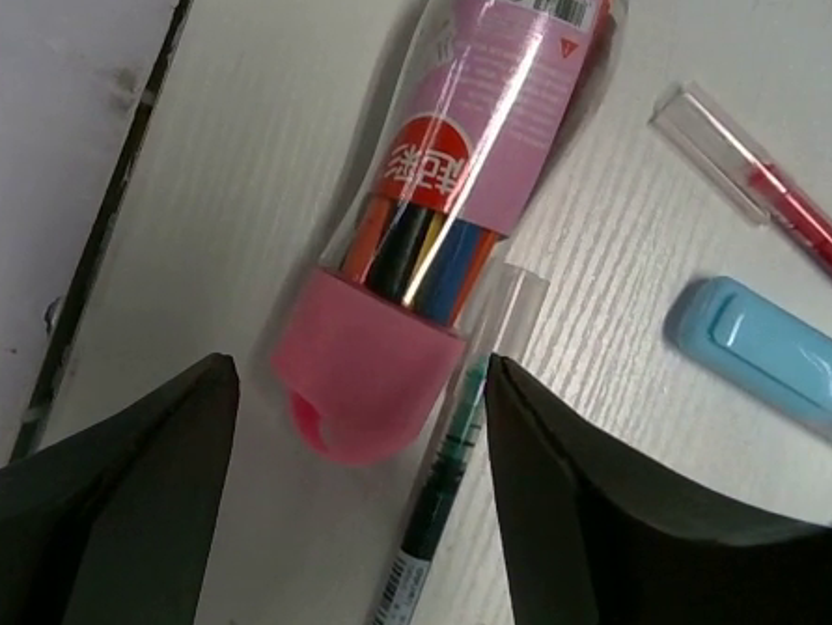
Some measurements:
Is the gripper's aim off the red pen by no more than 0.04 m?
A) No B) Yes
=> A
Along the approach direction, how far must the gripper still advance to reach the red pen?
A) 0.087 m B) 0.146 m
=> A
